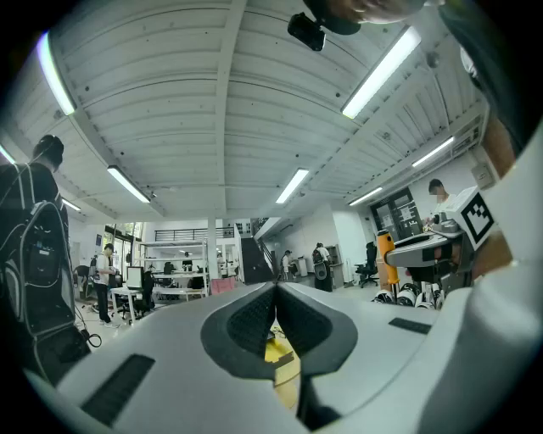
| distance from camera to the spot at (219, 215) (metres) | 3.81 |
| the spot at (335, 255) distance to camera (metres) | 3.85 |
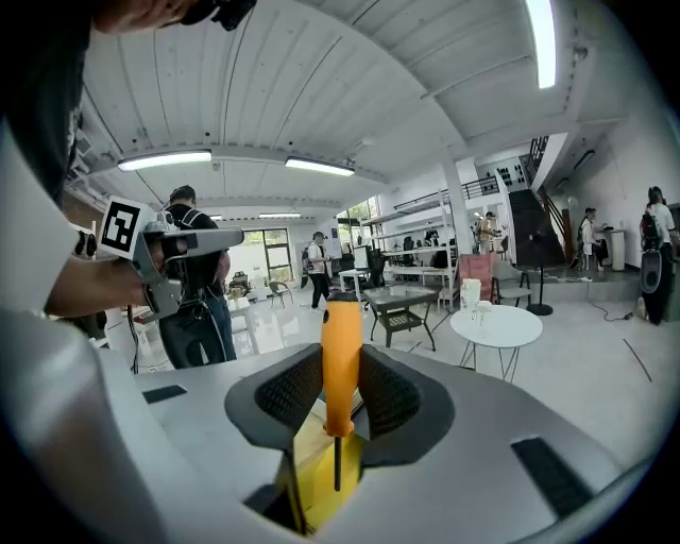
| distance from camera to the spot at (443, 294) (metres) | 2.55 |
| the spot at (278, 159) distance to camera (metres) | 2.17 |
